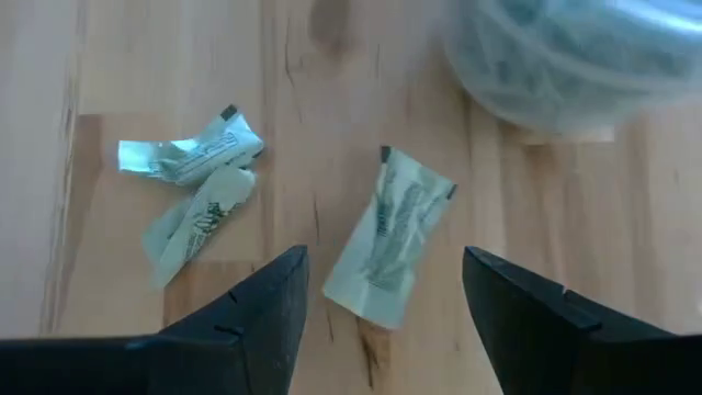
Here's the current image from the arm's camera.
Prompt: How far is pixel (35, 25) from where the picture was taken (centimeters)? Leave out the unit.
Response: 16.2

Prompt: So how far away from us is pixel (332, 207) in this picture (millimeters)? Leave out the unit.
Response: 139

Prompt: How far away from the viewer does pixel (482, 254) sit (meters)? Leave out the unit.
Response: 0.101

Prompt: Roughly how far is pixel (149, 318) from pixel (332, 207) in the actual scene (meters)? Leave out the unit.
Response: 0.084

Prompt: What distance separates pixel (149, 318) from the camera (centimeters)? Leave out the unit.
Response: 13.8

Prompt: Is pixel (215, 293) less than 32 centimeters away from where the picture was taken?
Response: Yes.

